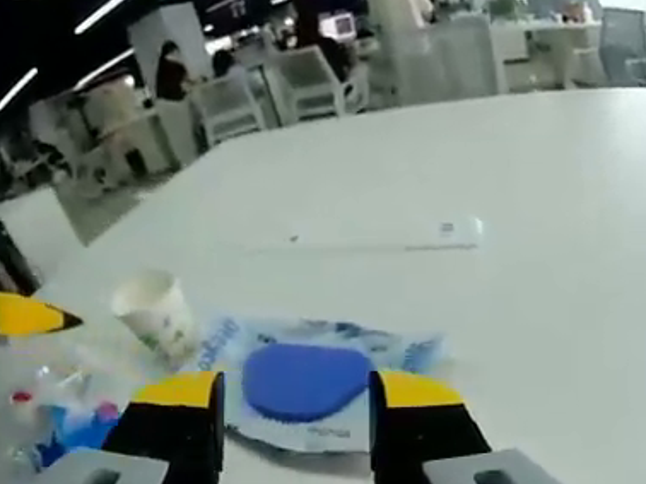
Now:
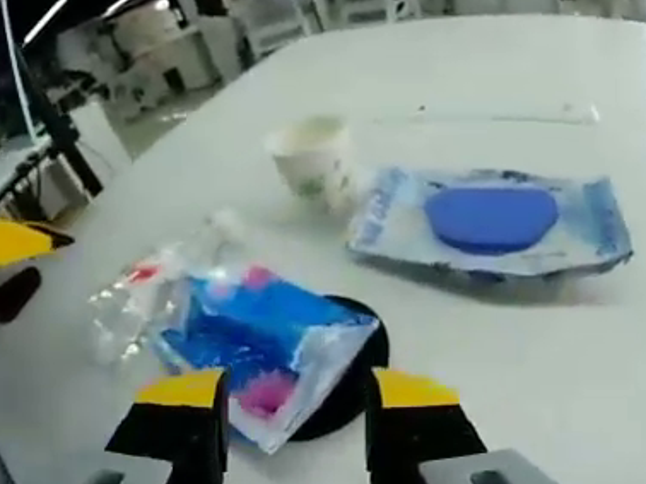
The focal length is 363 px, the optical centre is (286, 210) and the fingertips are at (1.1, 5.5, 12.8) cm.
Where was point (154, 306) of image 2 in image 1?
[34, 423]
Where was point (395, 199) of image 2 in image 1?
[221, 353]
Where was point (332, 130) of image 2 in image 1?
[165, 289]
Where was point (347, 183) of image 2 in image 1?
[182, 335]
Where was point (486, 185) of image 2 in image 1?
[310, 342]
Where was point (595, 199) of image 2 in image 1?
[409, 368]
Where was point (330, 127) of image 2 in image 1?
[164, 285]
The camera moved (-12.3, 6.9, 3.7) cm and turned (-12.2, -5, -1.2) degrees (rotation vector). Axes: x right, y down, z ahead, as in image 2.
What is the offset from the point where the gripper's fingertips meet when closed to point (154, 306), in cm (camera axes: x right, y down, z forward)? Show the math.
In image 1: (34, 423)
Lens distortion: too large to triangulate
Depth ≈ 26.4 cm
Right of the camera ≈ -10.4 cm
Down from the camera ≈ 7.6 cm
Offset = (right, down, depth) - fingertips = (-10.4, 7.6, 26.4) - (1.1, 5.5, 12.8) = (-11.5, 2.1, 13.6) cm
Would the fingertips close on that exact spot? no
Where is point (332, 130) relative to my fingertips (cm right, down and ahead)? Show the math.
In image 1: (165, 289)
Lens distortion: small
Without the rotation = (165, 289) rotated by (12.2, 5, 1.2) degrees = (201, 207)
Parallax in x = 201 - 332 = -131 px
Pixels from centre = 201 - 286 = -85 px
Depth = (focal length * move right - pixels from centre * move ahead) / parallax = (363 * (-12.3) - (-85) * 3.7) / (-131) = (-4464.9 - (-314.5)) / (-131) = -4150.4 / (-131) = 31.7 cm
Right of the camera = (x - centre x) * depth / focal length = (332 - 286) * 31.7 / 363 = 4.0 cm
Down from the camera = (y - centre y) * depth / focal length = (130 - 210) * 31.7 / 363 = -7.0 cm
Offset = (right, down, depth) - fingertips = (4.0, -7.0, 31.7) - (1.1, 5.5, 12.8) = (2.9, -12.5, 18.9) cm
Would the fingertips close on that exact spot? no
